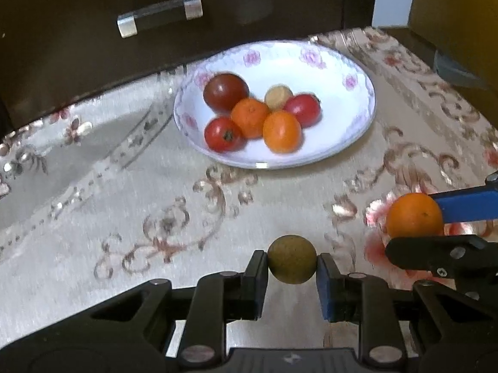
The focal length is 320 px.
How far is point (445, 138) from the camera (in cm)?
27.8
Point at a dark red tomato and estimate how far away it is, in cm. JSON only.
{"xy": [223, 134], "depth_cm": 23.6}
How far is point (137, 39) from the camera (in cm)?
29.0
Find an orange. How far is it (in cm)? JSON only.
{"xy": [249, 114], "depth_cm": 25.0}
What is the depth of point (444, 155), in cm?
26.4
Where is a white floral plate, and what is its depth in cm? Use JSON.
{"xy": [310, 68], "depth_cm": 32.0}
